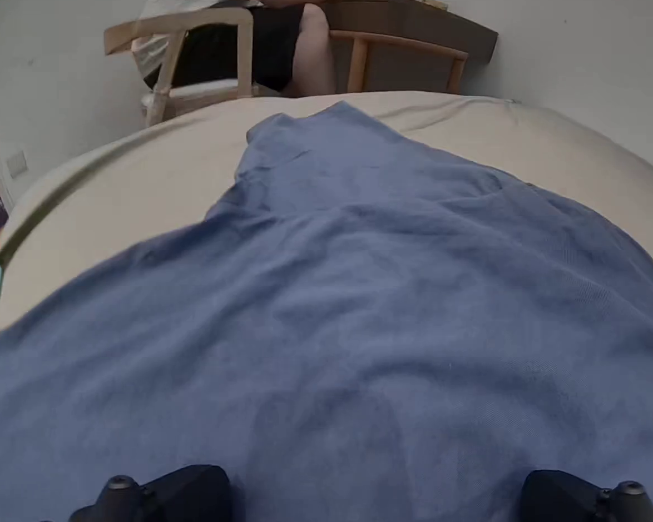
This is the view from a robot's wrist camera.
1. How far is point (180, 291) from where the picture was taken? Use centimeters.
17.5 centimeters
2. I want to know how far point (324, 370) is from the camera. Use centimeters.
13.6 centimeters
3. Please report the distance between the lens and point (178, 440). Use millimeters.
117 millimeters
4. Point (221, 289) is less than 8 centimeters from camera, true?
Nope
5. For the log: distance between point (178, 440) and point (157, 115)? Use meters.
0.917 meters
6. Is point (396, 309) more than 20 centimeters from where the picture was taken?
Nope
